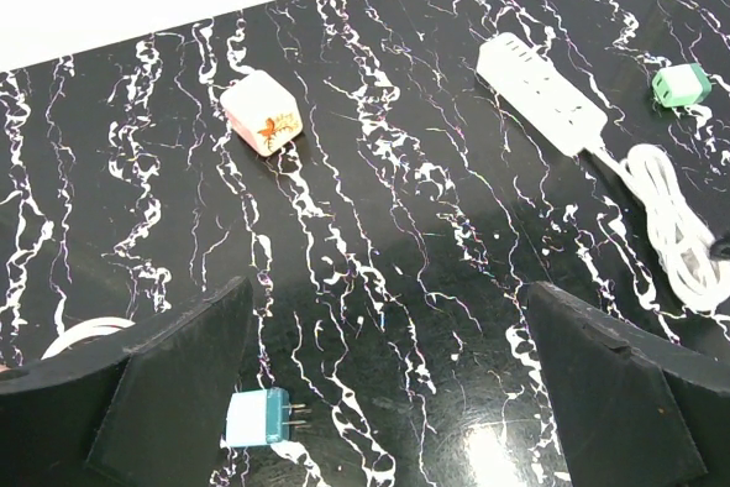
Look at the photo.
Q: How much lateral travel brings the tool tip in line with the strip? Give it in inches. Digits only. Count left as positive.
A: -6
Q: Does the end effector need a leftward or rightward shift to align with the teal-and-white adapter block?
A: left
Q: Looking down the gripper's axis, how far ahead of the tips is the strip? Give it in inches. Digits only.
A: 14
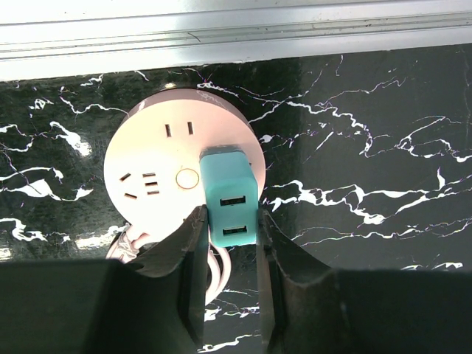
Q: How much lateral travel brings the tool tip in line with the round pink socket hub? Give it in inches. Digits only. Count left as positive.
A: 2
